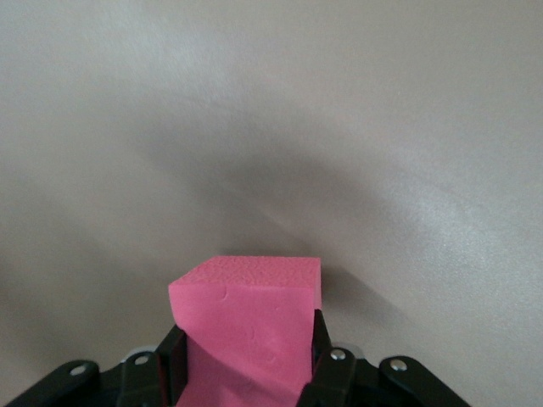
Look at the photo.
Depth to the crimson red cube at pixel (250,326), please. Give it in mm. Just the number.
131
What's nearer the camera in this picture, the point at (1,251) or the point at (464,195)?
point at (464,195)
What depth would a depth sensor at the camera report for the point at (170,157)? Give it in mm. Just the number.
222
What distance separates the point at (245,142) from the camera? Give it in mm. Just the number.
209
Estimate depth: the point at (57,169). Give it in mm. Just the number.
245
Find which of the point at (426,259) and the point at (202,133) lies farther from the camera.
point at (202,133)
How far is it from the crimson red cube at pixel (250,326) over to the point at (57,169)? Give it in mm. Just the number.
206
distance the point at (202,133) and the point at (1,251)
Give it in mm. Just the number.
196
